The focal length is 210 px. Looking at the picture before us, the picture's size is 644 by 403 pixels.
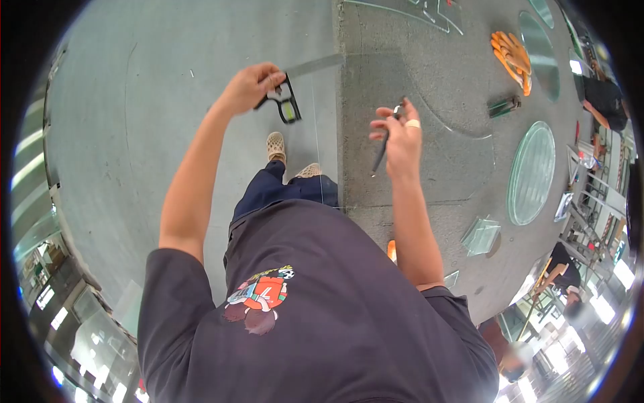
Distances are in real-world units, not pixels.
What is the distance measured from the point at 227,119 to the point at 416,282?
444mm

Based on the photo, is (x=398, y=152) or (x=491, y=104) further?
(x=491, y=104)

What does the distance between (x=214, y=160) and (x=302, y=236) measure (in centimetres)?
19.2

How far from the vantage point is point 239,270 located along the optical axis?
11.99 inches

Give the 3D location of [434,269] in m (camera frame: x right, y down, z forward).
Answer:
(0.201, 0.110, 0.342)

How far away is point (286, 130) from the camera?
1.149 metres

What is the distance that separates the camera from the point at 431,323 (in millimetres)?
206

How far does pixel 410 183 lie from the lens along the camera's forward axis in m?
0.317

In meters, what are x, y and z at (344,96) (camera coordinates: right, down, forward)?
(0.036, -0.242, 0.392)

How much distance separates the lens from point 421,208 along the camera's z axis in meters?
0.330

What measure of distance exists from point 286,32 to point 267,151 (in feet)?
2.444

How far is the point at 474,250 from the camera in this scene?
1.893ft

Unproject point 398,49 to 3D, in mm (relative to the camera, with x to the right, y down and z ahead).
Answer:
(160, -366, 343)

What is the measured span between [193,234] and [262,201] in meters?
0.222

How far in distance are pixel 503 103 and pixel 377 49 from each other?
451mm

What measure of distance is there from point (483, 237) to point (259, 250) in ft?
2.234

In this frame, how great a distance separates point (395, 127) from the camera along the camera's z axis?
0.313m

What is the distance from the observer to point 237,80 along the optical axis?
0.268 meters

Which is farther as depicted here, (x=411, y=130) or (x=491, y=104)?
(x=491, y=104)

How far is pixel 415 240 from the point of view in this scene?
335 mm
